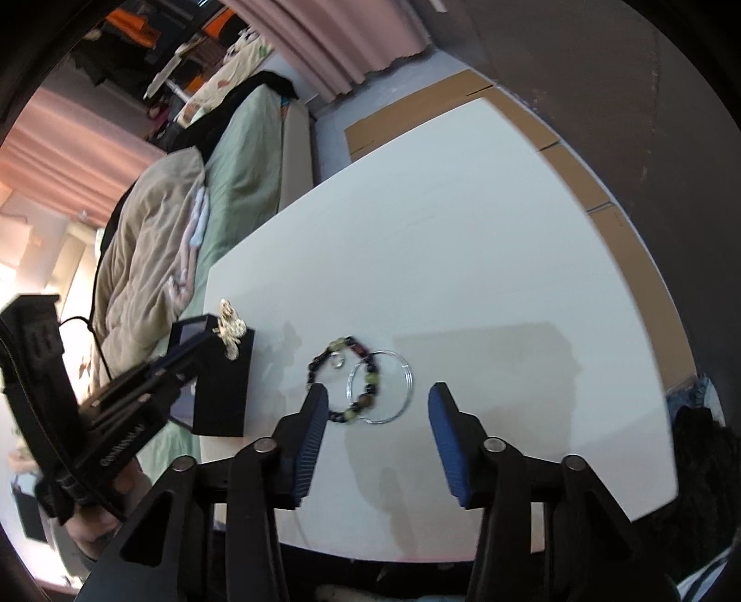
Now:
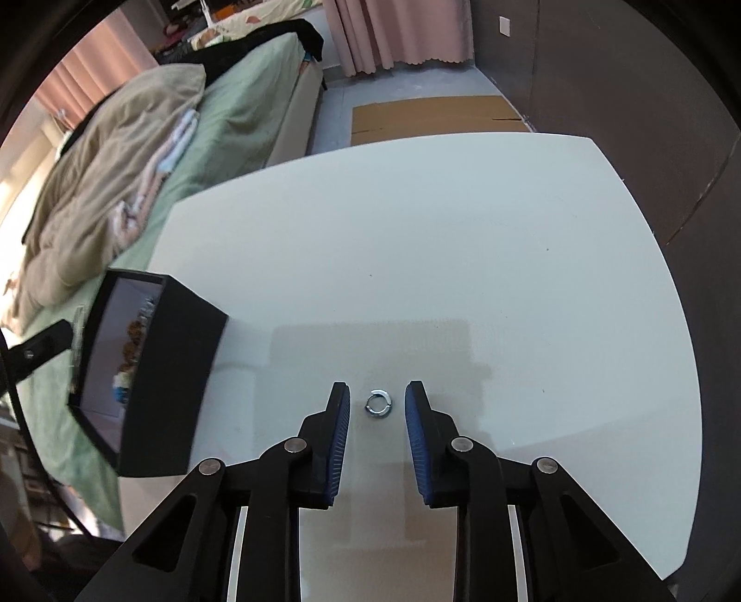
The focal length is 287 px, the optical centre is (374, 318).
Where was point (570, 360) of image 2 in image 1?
[452, 293]
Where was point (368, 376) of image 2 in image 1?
[326, 340]
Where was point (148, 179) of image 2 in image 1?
[186, 254]
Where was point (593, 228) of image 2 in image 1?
[473, 181]
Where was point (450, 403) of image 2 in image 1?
[370, 344]
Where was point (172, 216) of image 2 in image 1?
[210, 277]
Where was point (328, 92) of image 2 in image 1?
[319, 123]
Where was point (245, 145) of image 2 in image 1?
[253, 203]
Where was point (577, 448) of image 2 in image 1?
[470, 361]
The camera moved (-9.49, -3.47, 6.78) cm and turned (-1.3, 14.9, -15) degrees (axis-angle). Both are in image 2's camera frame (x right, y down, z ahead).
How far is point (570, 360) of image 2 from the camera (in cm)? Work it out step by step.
In image 1: (452, 293)
Lens distortion: too large to triangulate
Estimated depth ~ 12.1 cm
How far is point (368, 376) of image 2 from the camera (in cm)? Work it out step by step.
In image 1: (326, 340)
Lens distortion: small
Without the rotation = (326, 340) rotated by (1.3, -14.9, 15) degrees = (241, 311)
Shift in x = 241 - 368 = -127 px
Pixels from centre = 241 - 374 = -133 px
Depth = (focal length * move right - pixels from centre * move ahead) / shift = (287 * (-9.49) - (-133) * 6.78) / (-127) = (-2723.63 - (-901.74)) / (-127) = -1821.89 / (-127) = 14.3 cm
